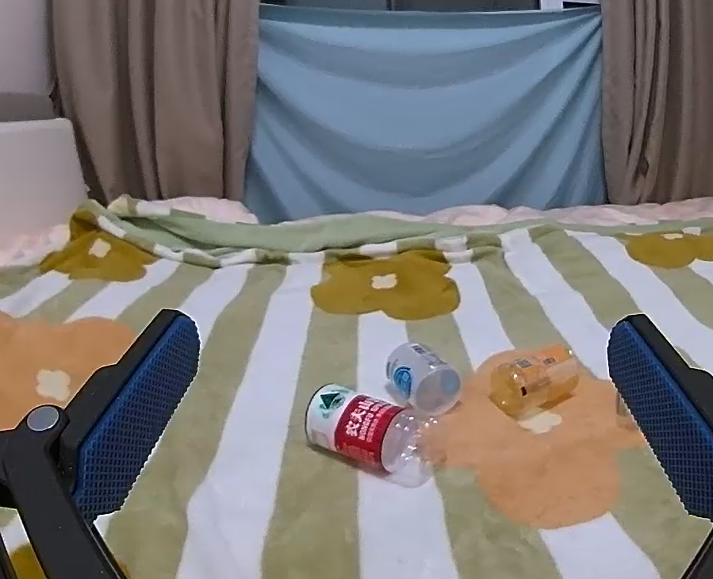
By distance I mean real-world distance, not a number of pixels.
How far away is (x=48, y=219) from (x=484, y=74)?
125.1 cm

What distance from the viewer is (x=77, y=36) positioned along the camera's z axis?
1.03 m

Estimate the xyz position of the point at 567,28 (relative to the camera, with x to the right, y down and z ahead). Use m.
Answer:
(0.634, -0.762, 1.216)

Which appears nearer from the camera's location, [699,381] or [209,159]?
[699,381]

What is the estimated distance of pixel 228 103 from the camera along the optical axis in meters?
1.17

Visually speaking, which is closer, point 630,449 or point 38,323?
point 630,449

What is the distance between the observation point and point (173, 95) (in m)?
1.08

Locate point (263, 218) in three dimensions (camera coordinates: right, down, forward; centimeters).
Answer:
(-27.5, -20.3, 142.2)

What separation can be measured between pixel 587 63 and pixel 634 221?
565 mm

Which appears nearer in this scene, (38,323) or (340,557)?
(340,557)

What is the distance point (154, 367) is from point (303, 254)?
2.829 feet

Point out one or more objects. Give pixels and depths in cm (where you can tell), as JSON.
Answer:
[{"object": "blue-label cup", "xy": [423, 378], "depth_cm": 50.6}, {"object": "orange cup", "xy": [533, 378], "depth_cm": 48.4}, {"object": "flowered blanket", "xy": [263, 522], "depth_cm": 36.9}, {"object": "red-label clear cup", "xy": [362, 431]}]

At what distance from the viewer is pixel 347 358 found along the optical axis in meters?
0.64

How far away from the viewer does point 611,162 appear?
4.121ft

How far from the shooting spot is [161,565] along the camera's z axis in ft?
1.02

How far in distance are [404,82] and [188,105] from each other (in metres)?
0.61

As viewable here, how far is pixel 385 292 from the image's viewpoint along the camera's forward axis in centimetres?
80.6

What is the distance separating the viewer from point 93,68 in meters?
1.07
